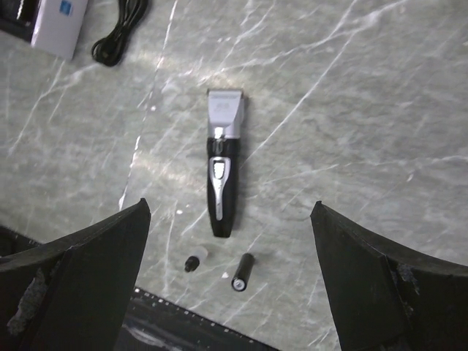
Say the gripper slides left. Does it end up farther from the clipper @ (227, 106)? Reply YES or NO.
NO
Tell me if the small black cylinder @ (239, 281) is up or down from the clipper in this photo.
down
